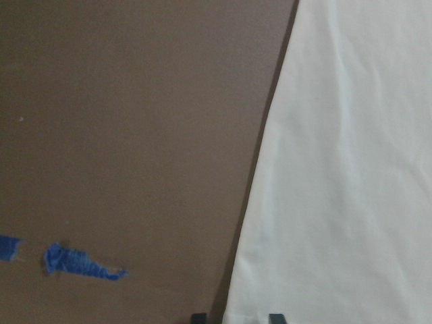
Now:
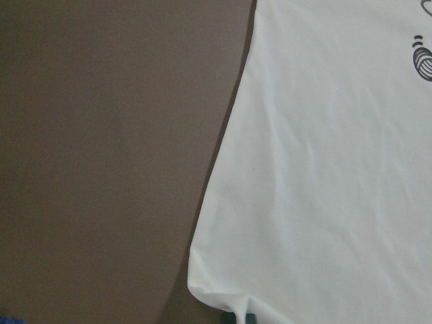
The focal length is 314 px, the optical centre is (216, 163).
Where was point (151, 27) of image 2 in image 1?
out of view
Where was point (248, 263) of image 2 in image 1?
[314, 199]
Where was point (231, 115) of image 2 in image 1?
[291, 37]
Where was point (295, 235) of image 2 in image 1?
[363, 170]
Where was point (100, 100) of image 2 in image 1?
[149, 19]
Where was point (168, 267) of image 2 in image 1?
[230, 202]
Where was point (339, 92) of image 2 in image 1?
[407, 13]
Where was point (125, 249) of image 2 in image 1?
[184, 182]
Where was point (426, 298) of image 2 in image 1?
out of view
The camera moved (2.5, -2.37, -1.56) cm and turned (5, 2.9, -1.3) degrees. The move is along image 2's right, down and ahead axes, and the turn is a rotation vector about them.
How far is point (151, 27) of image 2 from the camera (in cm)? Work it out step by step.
Match in image 1: out of view, so can't triangulate
Depth by eye ≈ 19.2 cm
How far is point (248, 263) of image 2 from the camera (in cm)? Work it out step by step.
Match in image 1: (314, 199)
Lens distortion: small
Without the rotation = (314, 199) rotated by (-5, -2.9, 1.3) degrees = (297, 228)
Shift in x = 297 − 248 = 49 px
Pixels from centre = 297 − 216 = 81 px
Depth = (focal length × move right − pixels from centre × move ahead) / shift = (314 × 2.5 − 81 × (-1.56)) / 49 = (785 − (-126.36)) / 49 = 911.36 / 49 = 18.6 cm
